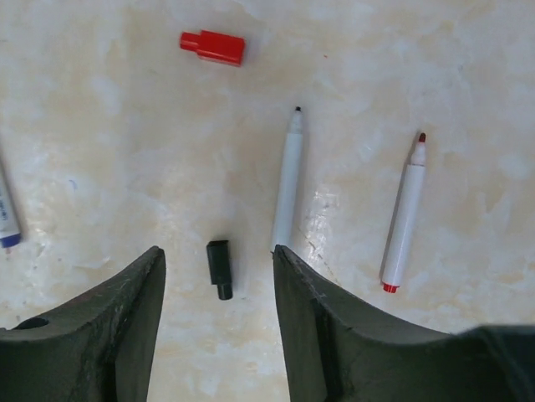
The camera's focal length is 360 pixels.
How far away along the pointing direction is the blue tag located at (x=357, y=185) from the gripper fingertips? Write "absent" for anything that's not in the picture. absent
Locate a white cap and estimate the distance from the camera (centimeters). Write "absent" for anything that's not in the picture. absent
